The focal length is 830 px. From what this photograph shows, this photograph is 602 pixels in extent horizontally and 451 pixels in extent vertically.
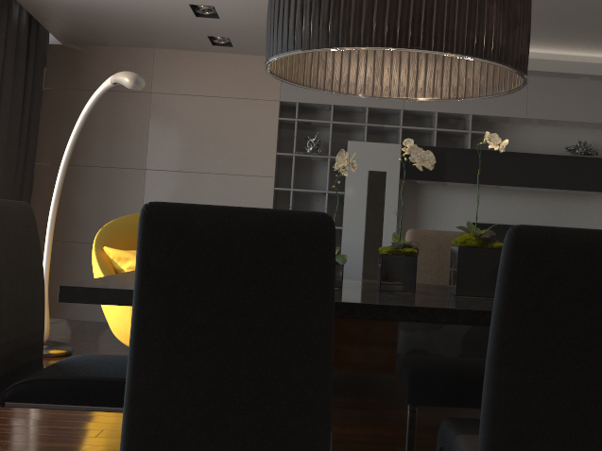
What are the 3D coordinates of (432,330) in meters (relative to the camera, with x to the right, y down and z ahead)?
(0.39, 0.32, 2.47)

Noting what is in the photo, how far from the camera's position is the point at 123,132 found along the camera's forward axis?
301 inches

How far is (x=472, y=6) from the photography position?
2.16m

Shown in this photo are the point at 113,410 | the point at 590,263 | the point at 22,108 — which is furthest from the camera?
the point at 22,108

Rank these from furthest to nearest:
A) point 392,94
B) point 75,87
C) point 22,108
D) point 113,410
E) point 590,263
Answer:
point 75,87 → point 22,108 → point 392,94 → point 113,410 → point 590,263

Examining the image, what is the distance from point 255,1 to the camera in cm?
577

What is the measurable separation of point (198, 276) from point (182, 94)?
6.20 meters

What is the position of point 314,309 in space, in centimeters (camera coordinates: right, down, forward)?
(3, 16, 161)

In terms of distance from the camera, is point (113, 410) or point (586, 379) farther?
point (113, 410)

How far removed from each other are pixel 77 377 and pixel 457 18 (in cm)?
142

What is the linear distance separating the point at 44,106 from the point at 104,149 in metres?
0.70

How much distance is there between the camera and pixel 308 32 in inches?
88.1

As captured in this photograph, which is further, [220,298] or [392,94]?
[392,94]

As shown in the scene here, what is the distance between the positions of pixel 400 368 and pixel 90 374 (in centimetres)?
89

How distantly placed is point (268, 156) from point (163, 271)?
6.01 meters

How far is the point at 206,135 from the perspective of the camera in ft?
24.9

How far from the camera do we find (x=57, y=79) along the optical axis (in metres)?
7.77

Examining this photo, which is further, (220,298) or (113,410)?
(113,410)

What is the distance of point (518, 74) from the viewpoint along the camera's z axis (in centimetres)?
231

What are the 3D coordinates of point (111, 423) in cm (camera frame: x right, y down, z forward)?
(-86, 90, 389)

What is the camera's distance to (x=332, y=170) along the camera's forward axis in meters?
7.91

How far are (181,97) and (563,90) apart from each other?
3.51 metres

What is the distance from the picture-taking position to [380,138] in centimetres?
791
